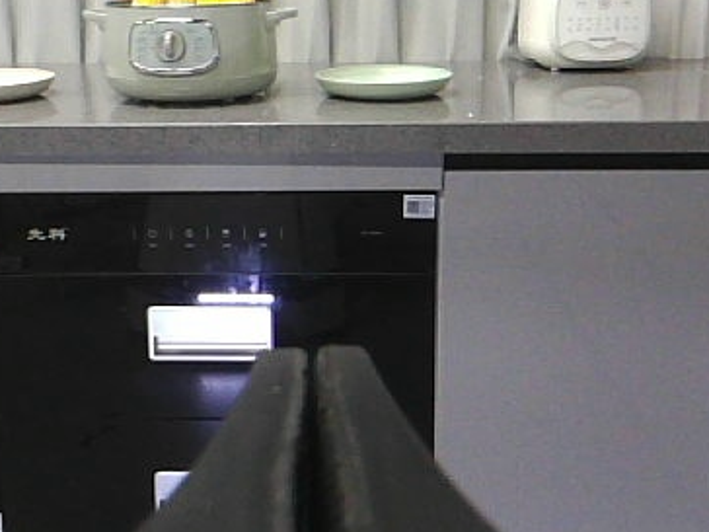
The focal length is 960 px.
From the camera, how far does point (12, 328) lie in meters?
1.272

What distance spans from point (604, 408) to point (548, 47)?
0.608 metres

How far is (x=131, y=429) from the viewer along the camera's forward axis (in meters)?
1.323

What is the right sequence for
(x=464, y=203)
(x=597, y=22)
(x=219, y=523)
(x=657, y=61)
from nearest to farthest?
(x=219, y=523), (x=464, y=203), (x=597, y=22), (x=657, y=61)

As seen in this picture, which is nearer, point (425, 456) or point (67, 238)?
point (425, 456)

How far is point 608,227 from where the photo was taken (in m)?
1.218

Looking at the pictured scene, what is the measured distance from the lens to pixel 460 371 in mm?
1288

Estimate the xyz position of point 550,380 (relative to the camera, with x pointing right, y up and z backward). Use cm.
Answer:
(25.3, -14.7, -129.2)

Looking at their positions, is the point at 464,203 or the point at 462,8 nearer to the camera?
the point at 464,203

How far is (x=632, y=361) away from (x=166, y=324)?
60.2cm

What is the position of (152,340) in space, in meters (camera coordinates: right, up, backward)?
(-0.264, -0.097, -1.279)

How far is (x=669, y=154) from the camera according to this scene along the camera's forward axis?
1187mm

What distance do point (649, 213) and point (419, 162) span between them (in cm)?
28.8

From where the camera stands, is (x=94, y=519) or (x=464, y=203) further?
(x=94, y=519)

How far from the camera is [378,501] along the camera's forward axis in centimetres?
8.4

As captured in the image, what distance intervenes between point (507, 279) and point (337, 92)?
345 millimetres

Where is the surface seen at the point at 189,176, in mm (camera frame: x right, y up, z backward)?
(-206, 112, -1202)

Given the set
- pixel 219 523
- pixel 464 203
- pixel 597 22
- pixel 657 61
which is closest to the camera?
pixel 219 523

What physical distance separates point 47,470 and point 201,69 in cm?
58.6

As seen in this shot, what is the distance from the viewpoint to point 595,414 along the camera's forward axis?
1308 mm

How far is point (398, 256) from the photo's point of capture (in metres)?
1.240

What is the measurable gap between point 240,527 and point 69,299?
123.5 cm

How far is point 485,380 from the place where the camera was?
1.293m
